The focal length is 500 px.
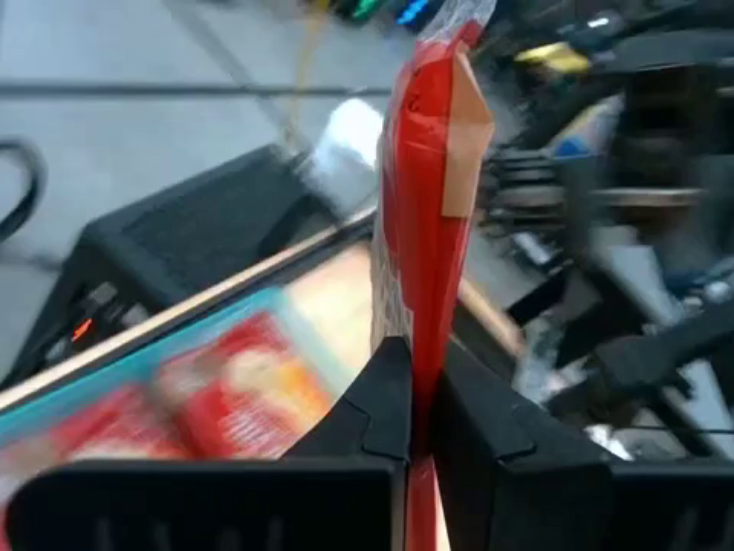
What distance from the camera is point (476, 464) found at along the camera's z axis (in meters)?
0.065

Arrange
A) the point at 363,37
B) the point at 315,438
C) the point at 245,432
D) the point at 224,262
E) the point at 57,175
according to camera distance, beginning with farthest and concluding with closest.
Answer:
the point at 363,37 > the point at 57,175 > the point at 224,262 > the point at 245,432 > the point at 315,438

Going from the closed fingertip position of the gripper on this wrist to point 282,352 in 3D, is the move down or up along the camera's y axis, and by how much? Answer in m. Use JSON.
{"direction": "down", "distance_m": 0.036}

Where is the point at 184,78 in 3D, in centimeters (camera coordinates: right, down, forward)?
(-81.3, -87.4, 221.1)

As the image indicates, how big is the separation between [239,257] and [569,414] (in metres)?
0.592

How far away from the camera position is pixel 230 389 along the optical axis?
31.9cm

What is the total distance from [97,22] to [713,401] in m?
2.477

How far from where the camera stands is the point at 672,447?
947 millimetres

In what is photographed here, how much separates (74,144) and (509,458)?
5.950ft

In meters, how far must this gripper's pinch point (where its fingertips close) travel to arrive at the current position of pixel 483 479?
0.047

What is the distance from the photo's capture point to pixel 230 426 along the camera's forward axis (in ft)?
1.010

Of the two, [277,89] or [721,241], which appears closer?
[721,241]

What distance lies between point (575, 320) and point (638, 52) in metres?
0.746

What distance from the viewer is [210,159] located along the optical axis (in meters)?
1.967

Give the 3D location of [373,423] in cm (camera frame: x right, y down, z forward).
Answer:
(0.1, 2.0, 6.7)

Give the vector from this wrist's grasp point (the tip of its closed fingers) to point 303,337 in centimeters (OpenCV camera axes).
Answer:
(-6.0, 2.8, 27.3)

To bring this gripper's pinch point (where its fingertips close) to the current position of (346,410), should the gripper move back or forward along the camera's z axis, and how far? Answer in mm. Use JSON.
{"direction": "back", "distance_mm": 38}

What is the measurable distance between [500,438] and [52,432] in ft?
0.791

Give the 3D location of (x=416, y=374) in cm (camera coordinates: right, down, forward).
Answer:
(0.9, 1.8, 8.8)

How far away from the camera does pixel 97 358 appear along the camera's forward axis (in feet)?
0.992

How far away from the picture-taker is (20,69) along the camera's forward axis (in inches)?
62.73

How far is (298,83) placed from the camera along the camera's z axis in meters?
3.023

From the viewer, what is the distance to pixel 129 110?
182.4cm

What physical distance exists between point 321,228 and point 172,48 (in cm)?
216.0

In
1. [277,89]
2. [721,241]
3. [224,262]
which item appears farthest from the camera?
[277,89]

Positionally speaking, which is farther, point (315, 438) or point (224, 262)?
point (224, 262)

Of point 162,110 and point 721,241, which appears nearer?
point 721,241
